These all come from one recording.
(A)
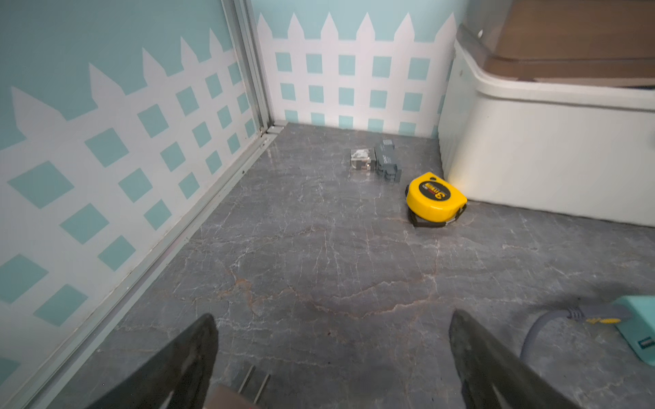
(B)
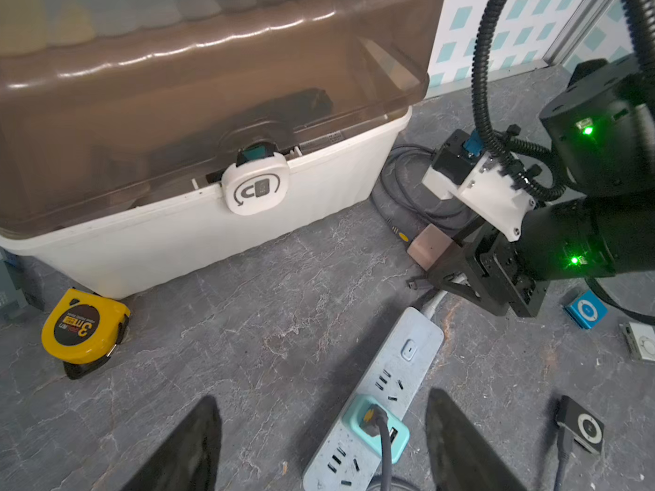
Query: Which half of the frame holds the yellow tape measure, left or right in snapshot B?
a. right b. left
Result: b
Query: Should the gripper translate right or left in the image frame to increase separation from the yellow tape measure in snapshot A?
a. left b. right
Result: a
